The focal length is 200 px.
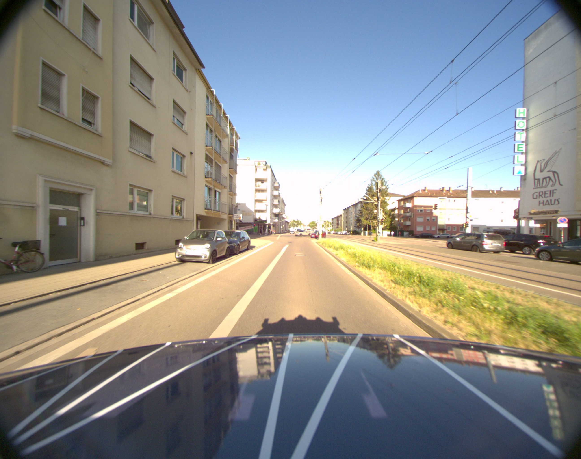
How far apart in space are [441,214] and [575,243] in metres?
58.5

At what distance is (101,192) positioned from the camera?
8.50 m

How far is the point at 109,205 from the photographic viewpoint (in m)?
8.89

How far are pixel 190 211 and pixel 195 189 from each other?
1.93 meters

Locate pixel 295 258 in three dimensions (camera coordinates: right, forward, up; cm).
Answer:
(20, 1036, -136)

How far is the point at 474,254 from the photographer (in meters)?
12.2

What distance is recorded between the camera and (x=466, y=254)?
12503 millimetres

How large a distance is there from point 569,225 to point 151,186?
131 ft

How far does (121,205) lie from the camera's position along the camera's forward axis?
945cm

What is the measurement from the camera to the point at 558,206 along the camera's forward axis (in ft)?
68.9

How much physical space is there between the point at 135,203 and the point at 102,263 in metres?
3.39

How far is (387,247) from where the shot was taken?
15.8m

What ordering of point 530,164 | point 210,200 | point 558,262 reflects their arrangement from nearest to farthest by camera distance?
point 558,262
point 210,200
point 530,164

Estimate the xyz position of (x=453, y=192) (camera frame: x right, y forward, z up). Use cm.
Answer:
(4729, 5964, 1152)

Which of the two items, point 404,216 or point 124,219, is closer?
point 124,219

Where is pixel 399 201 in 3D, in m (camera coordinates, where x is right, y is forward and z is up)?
(36.45, 69.11, 10.14)

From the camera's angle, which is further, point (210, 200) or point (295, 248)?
point (210, 200)

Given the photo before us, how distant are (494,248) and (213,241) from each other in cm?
1999

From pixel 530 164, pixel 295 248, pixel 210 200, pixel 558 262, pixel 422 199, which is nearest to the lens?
pixel 558 262

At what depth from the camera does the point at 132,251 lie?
10.1 meters

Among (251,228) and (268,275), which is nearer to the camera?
(268,275)

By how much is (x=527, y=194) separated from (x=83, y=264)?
39.5 m

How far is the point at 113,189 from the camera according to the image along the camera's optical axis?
357 inches
